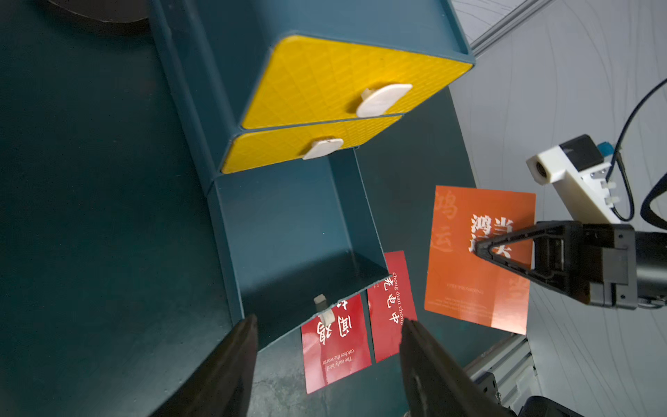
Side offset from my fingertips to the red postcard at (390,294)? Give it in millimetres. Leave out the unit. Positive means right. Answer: 94
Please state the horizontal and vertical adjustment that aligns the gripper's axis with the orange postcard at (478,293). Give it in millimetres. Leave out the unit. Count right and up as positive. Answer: (163, -113)
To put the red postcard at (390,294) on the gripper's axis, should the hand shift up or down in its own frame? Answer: down
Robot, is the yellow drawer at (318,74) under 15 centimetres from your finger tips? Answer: yes
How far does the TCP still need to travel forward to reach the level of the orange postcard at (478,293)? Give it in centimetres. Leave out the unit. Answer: 13
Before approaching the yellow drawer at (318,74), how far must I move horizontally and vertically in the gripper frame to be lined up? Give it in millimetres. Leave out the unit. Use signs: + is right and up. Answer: (-6, 88)
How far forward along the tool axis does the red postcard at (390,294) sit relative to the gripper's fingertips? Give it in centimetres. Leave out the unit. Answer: 20
